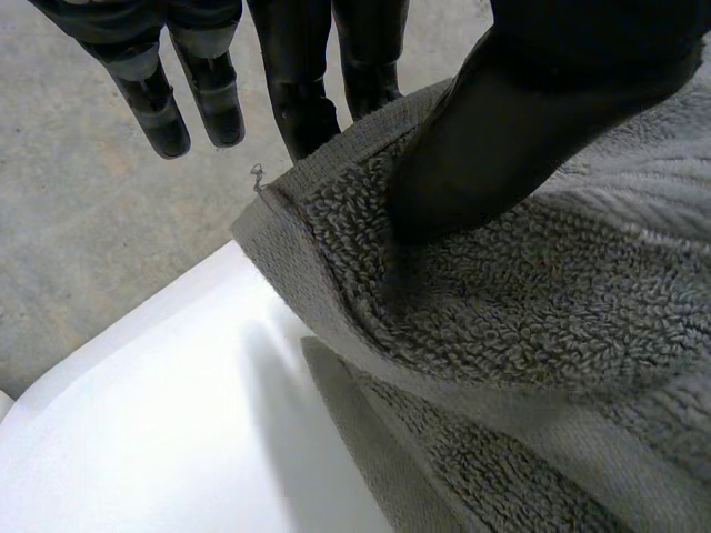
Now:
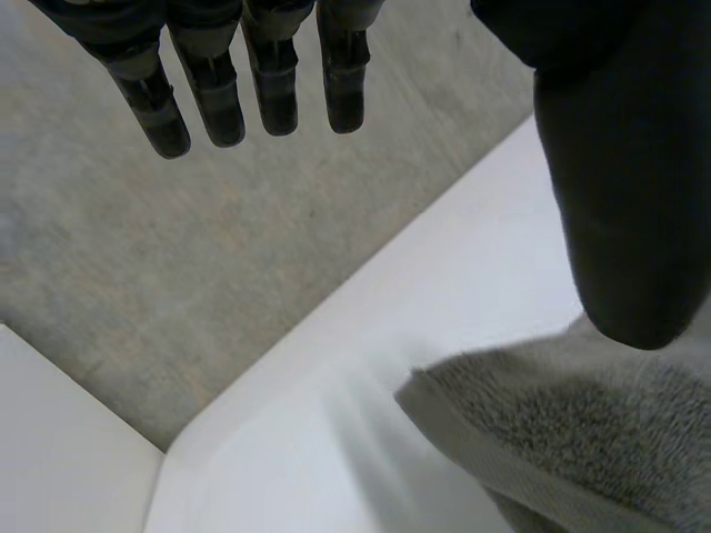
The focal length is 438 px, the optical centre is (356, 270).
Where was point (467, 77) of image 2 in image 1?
out of view
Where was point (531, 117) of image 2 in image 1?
[463, 35]
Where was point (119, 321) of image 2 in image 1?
out of view
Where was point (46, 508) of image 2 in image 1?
out of view
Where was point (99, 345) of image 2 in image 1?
out of view
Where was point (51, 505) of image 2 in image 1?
out of view
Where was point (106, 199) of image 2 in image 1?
out of view
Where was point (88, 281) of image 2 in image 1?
out of view
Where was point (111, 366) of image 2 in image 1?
out of view
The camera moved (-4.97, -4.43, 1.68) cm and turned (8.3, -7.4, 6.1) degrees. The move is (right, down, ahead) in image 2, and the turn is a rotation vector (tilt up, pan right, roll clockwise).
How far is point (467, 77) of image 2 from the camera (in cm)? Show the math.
In image 1: out of view, so can't triangulate
Depth by eye ~ 60.7 cm
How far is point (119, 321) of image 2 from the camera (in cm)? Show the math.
In image 1: out of view, so can't triangulate
Depth by eye ~ 54.5 cm
